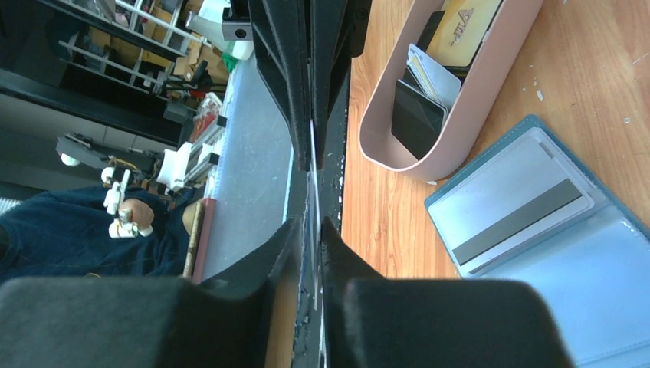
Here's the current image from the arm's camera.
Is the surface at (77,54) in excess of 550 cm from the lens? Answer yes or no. no
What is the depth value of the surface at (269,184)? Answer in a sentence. It's roughly 54.9 cm from the lens.
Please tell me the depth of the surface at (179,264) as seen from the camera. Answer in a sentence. It's about 95.4 cm away.
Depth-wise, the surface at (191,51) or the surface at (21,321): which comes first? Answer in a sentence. It looks like the surface at (21,321) is nearer.
